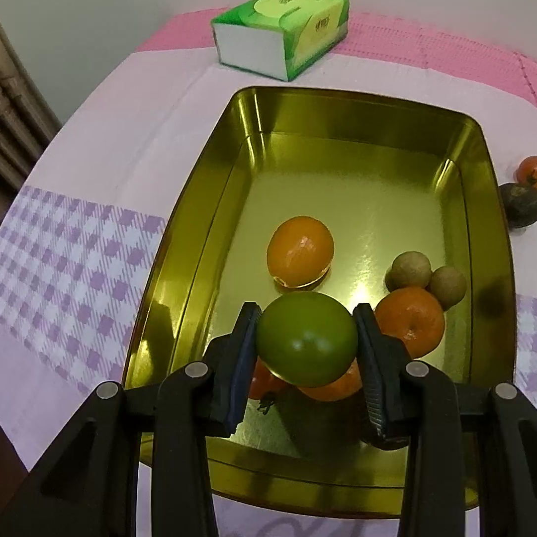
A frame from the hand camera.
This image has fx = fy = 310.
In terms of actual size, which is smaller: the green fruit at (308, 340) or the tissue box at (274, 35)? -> the green fruit
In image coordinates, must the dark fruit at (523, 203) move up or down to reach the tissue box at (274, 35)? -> up
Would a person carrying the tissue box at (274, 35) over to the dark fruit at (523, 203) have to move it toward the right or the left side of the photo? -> right
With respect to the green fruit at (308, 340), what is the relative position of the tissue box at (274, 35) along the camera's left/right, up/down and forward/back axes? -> left by 3.0 cm, up by 21.2 cm and forward by 14.3 cm
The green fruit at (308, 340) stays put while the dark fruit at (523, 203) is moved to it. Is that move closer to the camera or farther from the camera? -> closer
